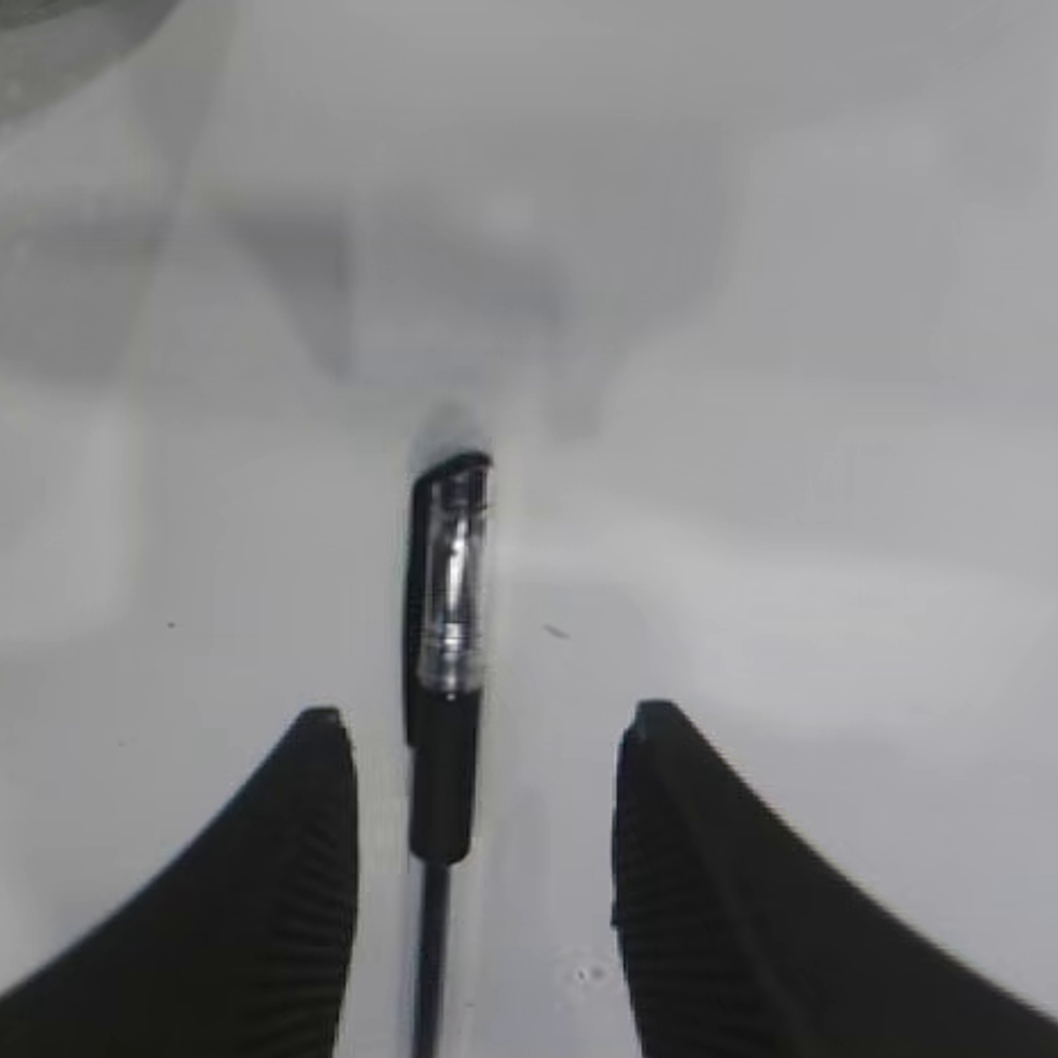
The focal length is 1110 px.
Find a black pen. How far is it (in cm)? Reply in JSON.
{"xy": [449, 499], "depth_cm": 16.4}
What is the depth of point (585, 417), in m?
0.162
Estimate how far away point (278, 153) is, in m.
0.165
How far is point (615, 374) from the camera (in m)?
0.159
